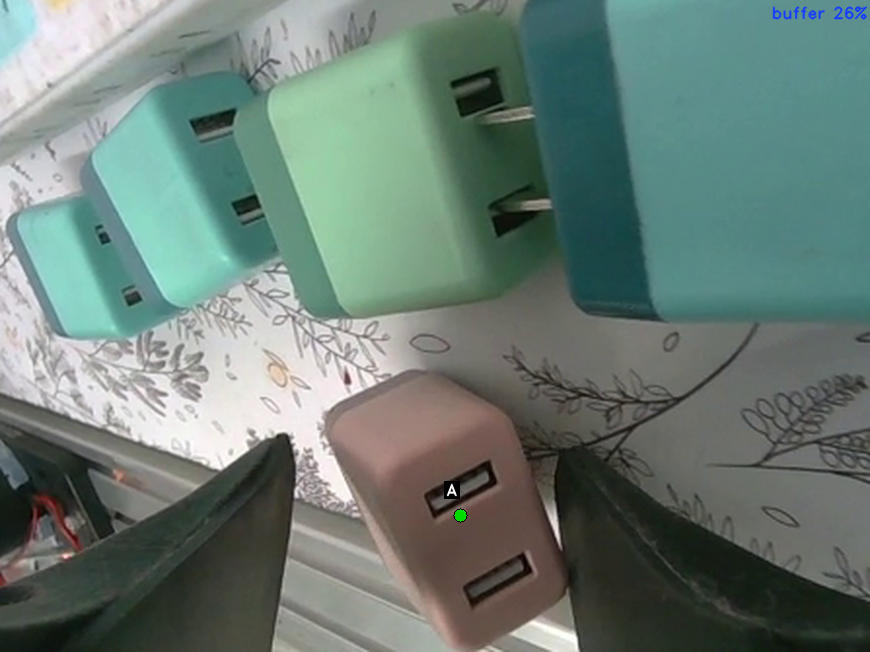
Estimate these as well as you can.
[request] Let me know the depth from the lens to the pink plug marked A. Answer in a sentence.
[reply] The pink plug marked A is at a depth of 0.128 m.
